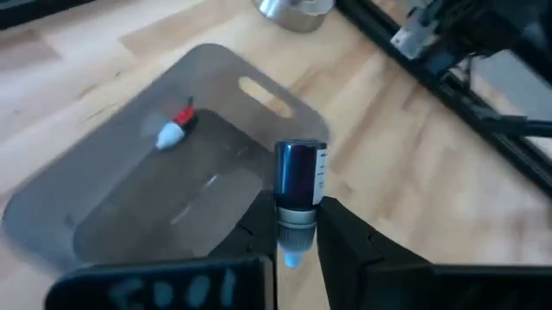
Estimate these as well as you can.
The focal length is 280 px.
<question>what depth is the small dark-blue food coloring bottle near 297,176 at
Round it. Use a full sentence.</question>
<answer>The small dark-blue food coloring bottle near 297,176 is at a depth of 0.09 m.</answer>
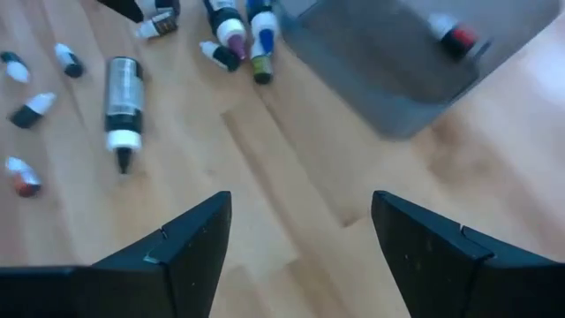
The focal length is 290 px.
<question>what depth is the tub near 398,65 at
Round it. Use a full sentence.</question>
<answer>The tub near 398,65 is at a depth of 0.28 m.</answer>
